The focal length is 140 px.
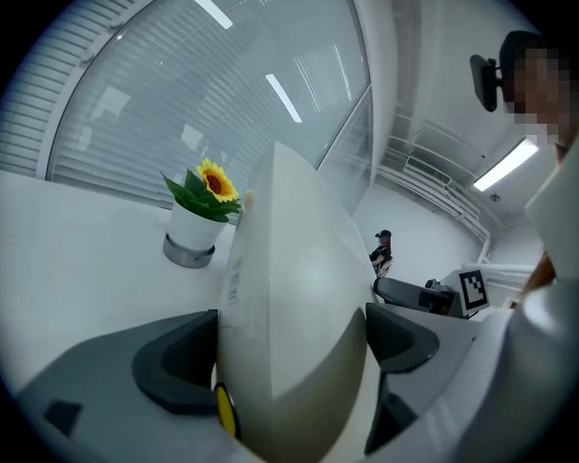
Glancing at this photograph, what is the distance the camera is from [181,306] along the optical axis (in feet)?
0.485

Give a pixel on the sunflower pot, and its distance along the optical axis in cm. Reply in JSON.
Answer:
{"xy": [196, 240], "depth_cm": 20.7}

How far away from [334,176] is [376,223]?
6.770 ft

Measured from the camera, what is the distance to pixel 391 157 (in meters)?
2.475

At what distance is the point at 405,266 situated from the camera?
232.7 cm

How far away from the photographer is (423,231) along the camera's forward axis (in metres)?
2.310

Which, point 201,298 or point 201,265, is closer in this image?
point 201,298

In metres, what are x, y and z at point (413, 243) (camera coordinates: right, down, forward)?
(2.555, 0.224, 2.350)

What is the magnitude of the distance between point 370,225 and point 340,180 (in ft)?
5.984

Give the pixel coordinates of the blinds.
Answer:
(74, 107)

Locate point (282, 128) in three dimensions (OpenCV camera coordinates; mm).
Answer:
(-33, -463, 560)

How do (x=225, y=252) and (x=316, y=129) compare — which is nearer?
(x=225, y=252)

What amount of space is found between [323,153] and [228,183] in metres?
0.868

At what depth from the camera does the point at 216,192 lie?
0.740 ft

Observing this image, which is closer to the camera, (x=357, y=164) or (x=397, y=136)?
(x=357, y=164)

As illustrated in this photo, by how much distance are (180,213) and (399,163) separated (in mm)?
3616

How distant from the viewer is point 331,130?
32.39 inches

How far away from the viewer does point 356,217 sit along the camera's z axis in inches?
111.01

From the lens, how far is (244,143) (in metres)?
0.475
